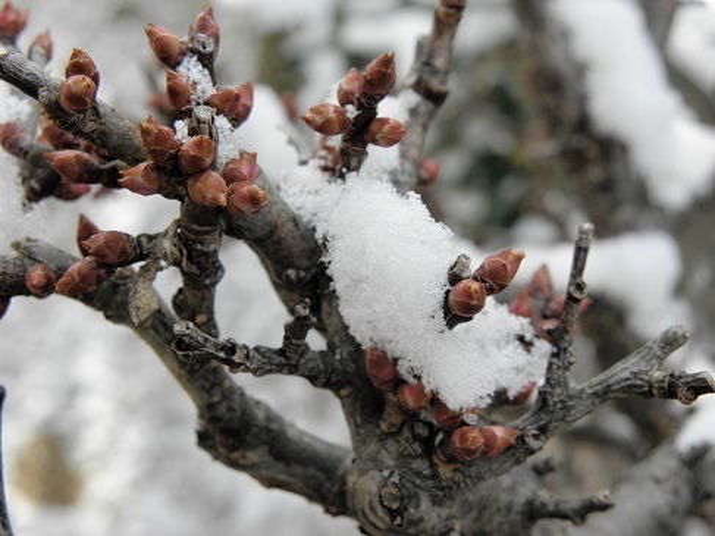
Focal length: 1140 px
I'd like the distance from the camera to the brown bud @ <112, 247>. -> approx. 13.6 centimeters
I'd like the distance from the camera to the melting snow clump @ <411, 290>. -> approx. 14.4 centimeters
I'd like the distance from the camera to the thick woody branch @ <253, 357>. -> approx. 13.7 centimeters
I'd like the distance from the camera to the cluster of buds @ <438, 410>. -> approx. 14.5 centimeters
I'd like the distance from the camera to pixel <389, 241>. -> approx. 14.6 centimeters
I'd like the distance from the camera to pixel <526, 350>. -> approx. 16.0 centimeters
